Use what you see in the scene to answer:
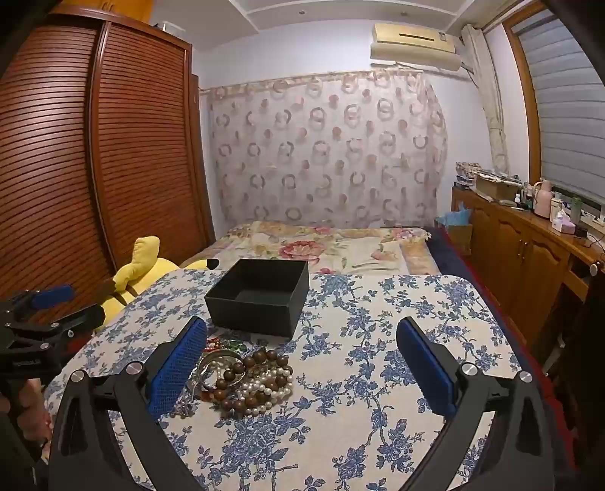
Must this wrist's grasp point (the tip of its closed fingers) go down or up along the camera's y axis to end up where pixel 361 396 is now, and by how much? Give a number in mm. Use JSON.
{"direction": "down", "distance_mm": 115}

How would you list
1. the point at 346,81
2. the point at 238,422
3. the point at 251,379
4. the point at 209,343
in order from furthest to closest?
the point at 346,81 → the point at 209,343 → the point at 251,379 → the point at 238,422

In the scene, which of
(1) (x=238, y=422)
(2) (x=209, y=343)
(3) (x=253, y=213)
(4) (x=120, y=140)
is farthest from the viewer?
(3) (x=253, y=213)

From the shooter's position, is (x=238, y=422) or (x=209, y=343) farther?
(x=209, y=343)

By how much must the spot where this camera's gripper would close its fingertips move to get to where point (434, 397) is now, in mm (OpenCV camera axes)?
(47, 15, -67)

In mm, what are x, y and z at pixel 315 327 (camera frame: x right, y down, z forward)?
(21, 104, 324)

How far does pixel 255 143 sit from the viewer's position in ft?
6.793

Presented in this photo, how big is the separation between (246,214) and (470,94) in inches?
106.89

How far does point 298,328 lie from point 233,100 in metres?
2.408

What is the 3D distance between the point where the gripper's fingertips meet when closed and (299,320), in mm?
222

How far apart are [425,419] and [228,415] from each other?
206 mm

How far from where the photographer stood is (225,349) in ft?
0.867

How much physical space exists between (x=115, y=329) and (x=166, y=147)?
1.090 metres

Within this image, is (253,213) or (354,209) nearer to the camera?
(354,209)

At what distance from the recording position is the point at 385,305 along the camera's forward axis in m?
0.350

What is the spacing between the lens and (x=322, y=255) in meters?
1.219

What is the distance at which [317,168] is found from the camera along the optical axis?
81.90 inches

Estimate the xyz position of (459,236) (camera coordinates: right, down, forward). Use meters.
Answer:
(1.275, -0.151, 1.556)

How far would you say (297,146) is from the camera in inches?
79.77

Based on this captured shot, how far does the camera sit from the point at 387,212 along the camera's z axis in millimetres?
2111

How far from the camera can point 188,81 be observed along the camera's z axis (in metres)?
1.042

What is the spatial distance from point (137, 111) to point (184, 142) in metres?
0.425

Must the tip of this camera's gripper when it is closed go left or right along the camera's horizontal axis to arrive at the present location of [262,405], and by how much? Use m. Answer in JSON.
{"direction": "left", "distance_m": 0.041}

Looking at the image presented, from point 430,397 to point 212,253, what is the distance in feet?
4.199

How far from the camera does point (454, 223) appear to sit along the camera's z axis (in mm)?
1597

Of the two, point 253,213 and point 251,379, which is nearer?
point 251,379

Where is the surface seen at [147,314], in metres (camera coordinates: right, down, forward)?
(-0.296, 0.114, 0.368)
